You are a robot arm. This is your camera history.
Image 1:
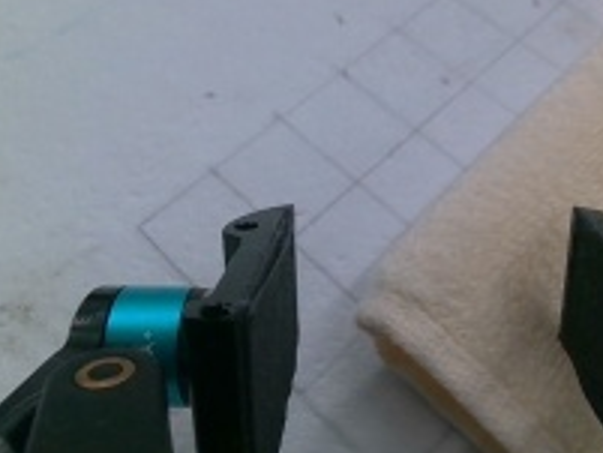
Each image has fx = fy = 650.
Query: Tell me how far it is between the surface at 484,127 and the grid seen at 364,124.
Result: 2.7 cm
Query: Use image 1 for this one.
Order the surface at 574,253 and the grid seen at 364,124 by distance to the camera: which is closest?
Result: the surface at 574,253
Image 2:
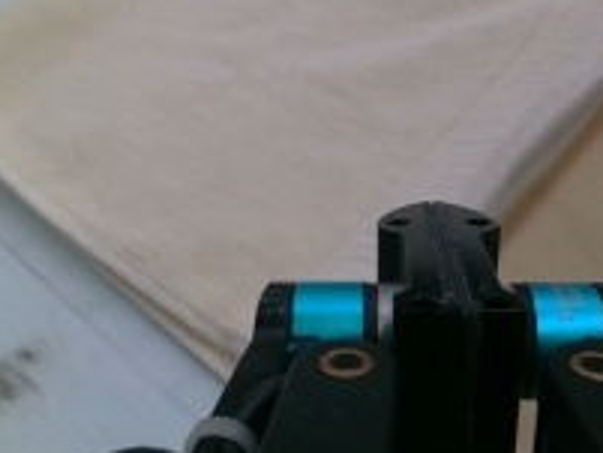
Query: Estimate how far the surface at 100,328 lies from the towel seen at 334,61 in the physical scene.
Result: 16.7 cm
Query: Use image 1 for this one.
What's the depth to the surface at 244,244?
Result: 8.8 cm
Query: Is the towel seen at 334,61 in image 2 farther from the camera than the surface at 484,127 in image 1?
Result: yep
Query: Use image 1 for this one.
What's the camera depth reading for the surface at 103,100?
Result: 15.2 cm
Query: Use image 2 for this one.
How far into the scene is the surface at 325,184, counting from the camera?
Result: 26.2 cm
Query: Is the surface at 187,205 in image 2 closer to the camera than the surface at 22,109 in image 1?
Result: nope
